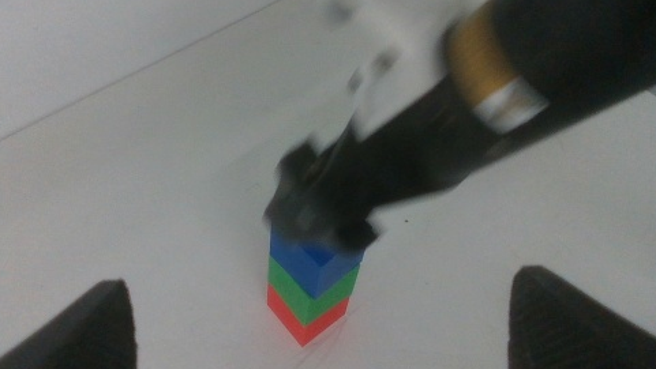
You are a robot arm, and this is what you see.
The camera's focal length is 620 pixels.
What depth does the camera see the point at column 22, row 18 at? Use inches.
About 22.0 inches.
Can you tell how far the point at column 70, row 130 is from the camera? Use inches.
About 26.5 inches.
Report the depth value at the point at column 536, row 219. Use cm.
About 63.7 centimetres.
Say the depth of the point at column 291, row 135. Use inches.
About 27.1 inches.
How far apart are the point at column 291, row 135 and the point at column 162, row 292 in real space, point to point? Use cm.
About 22.5 centimetres.
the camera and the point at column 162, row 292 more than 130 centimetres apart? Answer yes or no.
No.
